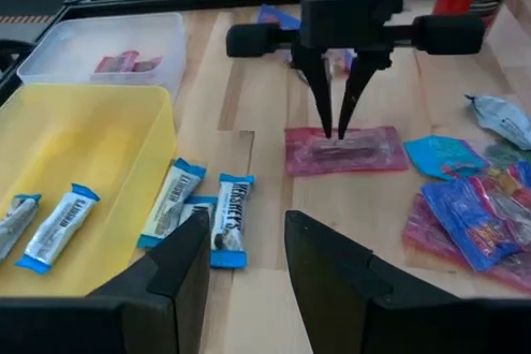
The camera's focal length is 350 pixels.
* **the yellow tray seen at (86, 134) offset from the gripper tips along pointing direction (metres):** 0.307
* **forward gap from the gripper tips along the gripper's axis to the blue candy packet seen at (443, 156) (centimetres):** 19.7
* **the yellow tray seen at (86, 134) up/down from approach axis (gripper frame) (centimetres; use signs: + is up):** -5.3
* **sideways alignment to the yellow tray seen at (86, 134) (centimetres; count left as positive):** +16.8
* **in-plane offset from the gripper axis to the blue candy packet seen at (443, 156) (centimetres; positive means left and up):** -19.3, -4.3
